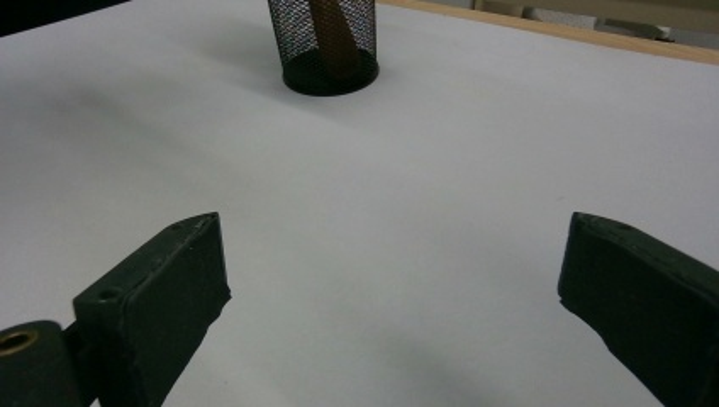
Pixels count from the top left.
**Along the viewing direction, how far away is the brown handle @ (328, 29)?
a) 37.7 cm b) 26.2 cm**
b) 26.2 cm

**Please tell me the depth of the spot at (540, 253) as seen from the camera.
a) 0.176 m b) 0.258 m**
a) 0.176 m

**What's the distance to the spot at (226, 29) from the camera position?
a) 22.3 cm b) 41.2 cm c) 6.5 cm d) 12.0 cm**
b) 41.2 cm

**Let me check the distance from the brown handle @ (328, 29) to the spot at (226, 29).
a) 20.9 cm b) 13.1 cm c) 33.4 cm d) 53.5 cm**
a) 20.9 cm

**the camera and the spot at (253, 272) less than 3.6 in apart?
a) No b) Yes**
a) No

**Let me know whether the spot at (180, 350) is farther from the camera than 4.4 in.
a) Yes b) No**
b) No

